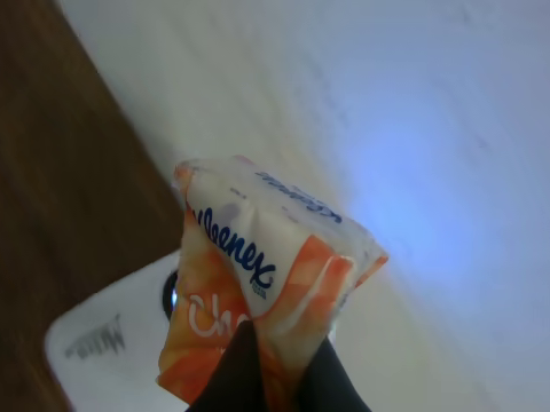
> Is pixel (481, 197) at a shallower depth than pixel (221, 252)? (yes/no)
no
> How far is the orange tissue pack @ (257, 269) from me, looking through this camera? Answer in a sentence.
The estimated depth of the orange tissue pack @ (257, 269) from the camera is 8.0 centimeters.
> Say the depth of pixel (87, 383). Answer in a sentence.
In camera coordinates, pixel (87, 383) has a depth of 16.3 centimeters.
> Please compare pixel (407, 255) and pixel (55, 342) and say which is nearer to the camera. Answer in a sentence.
From the camera's viewpoint, the closer of pixel (407, 255) and pixel (55, 342) is pixel (55, 342).
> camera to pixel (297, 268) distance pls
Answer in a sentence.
From the lens, pixel (297, 268) is about 7.6 centimeters away.
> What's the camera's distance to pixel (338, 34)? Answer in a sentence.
Seen from the camera, pixel (338, 34) lies at a depth of 21.6 centimeters.
